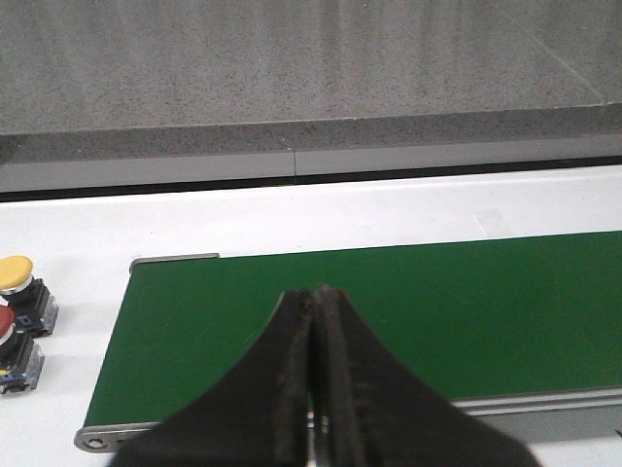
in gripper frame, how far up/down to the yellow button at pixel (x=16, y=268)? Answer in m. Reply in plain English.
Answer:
For the arm to point straight at the yellow button at pixel (x=16, y=268), its up/down shift in the end effector's frame is 0.119 metres down.
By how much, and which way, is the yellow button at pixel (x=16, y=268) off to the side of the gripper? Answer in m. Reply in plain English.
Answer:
For the fingers to line up with the yellow button at pixel (x=16, y=268), the hand should shift 0.252 metres to the left.
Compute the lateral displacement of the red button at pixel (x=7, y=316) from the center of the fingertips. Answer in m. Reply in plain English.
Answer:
To line the gripper up with the red button at pixel (x=7, y=316), it needs to move 0.236 metres to the left.
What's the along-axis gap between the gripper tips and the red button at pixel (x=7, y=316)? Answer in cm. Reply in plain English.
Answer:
Ignoring sideways offset, the red button at pixel (x=7, y=316) is ahead of the fingertips along the gripper's pointing direction by 23.3 centimetres.
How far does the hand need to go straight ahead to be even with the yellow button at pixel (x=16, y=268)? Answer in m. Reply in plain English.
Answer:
For the fingertips to be even with the yellow button at pixel (x=16, y=268), the arm must advance 0.282 metres.
